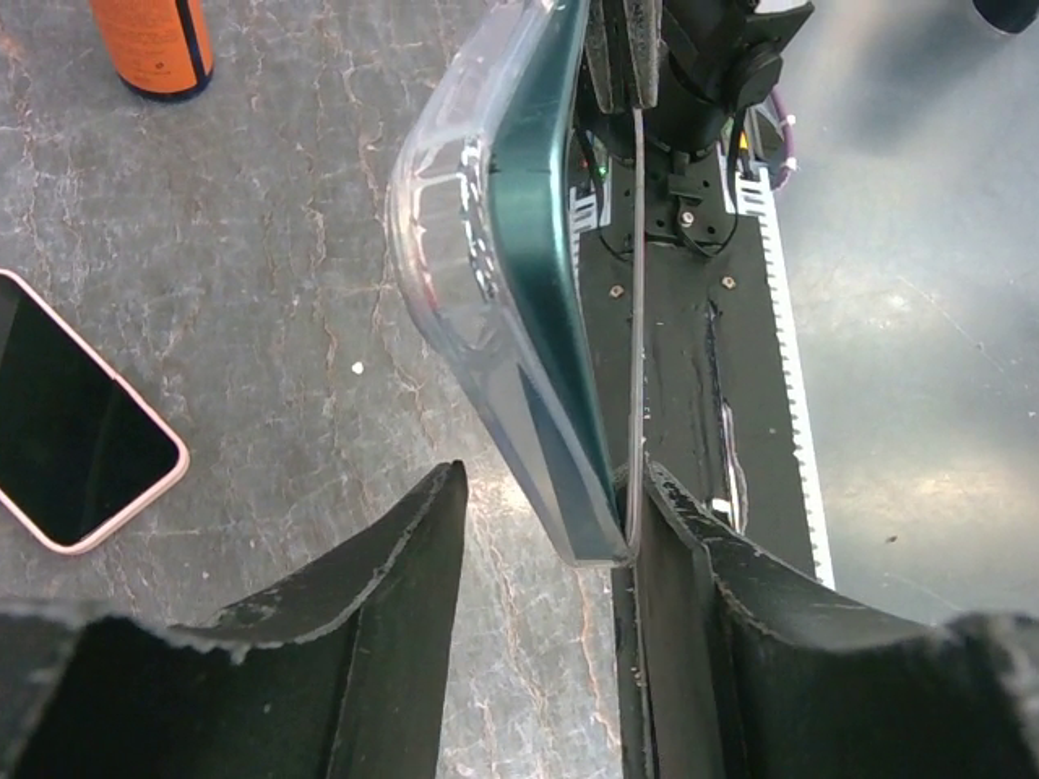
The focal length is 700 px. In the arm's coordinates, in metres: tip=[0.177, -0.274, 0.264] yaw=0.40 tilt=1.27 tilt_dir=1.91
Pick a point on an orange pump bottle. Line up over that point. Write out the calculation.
Orange pump bottle: pixel (153, 31)
Spot straight below the gripper: (449, 597)
Gap right in the picture ≈ -0.188 m
Gap up in the picture ≈ 0.293 m
Picture right, in the arm's axes = (cos(yaw), sin(yaw)) = (cos(0.40), sin(0.40)) = (0.921, 0.389)
Picture up, in the arm's axes = (-sin(yaw), cos(yaw)) = (-0.389, 0.921)
Move = gap right × picture right + gap up × picture up = -0.188 × (0.921, 0.389) + 0.293 × (-0.389, 0.921) = (-0.287, 0.197) m
New position = tip + move = (0.177, -0.274) + (-0.287, 0.197) = (-0.110, -0.077) m
Distance to move = √((-0.287)² + 0.197²) = 0.348 m
Lined up already (within 0.02 m)? 0.348 ≥ 0.02, so no
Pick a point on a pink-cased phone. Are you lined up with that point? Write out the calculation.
Pink-cased phone: pixel (166, 482)
Spot straight below the gripper: (449, 597)
Gap right in the picture ≈ -0.147 m
Gap up in the picture ≈ 0.051 m
Picture right, in the arm's axes = (cos(yaw), sin(yaw)) = (cos(0.40), sin(0.40)) = (0.921, 0.389)
Picture up, in the arm's axes = (-sin(yaw), cos(yaw)) = (-0.389, 0.921)
Move = gap right × picture right + gap up × picture up = -0.147 × (0.921, 0.389) + 0.051 × (-0.389, 0.921) = (-0.155, -0.010) m
New position = tip + move = (0.177, -0.274) + (-0.155, -0.010) = (0.022, -0.284) m
Distance to move = √((-0.155)² + (-0.010)²) = 0.155 m
Lined up (within 0.02 m)? 0.155 ≥ 0.02, so no
